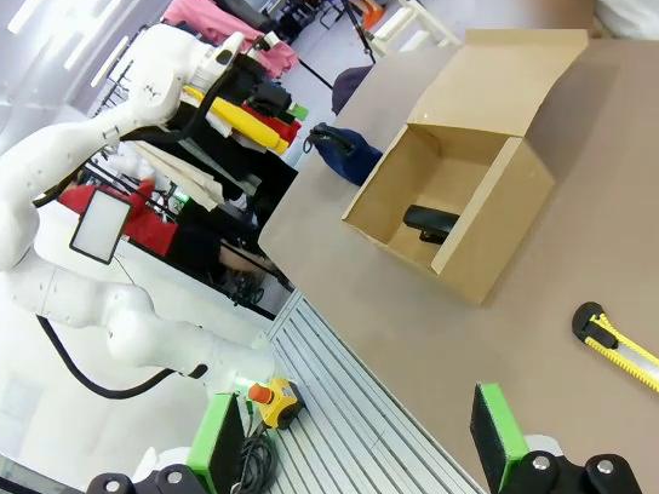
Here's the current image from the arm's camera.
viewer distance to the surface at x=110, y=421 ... 191.0cm.
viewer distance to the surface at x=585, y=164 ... 45.2cm.
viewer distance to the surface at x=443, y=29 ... 242.2cm.
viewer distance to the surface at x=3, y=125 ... 327.6cm.
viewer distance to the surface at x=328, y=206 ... 89.5cm.
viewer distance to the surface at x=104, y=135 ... 66.4cm.
